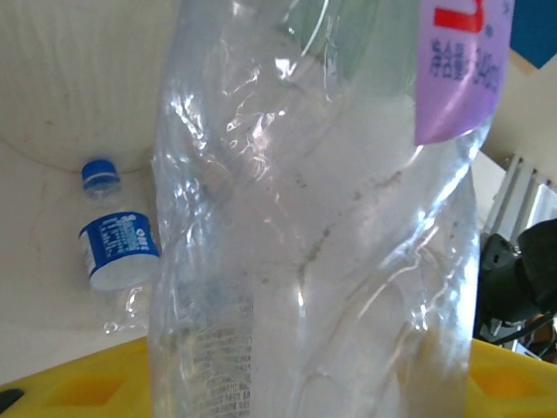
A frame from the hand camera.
camera depth of the spot at (511, 68): 58.8 centimeters
lens-to-bin near (61, 63) distance: 26.2 centimeters
distance from the spot at (153, 266) to the bin near (61, 63): 16.5 centimeters
